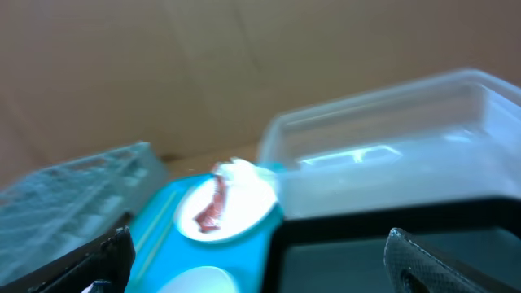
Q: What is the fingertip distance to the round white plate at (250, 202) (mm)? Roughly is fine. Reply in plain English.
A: Approximately 373 millimeters.
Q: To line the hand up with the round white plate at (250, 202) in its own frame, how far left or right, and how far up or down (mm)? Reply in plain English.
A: It's 16 millimeters left and 211 millimeters down.
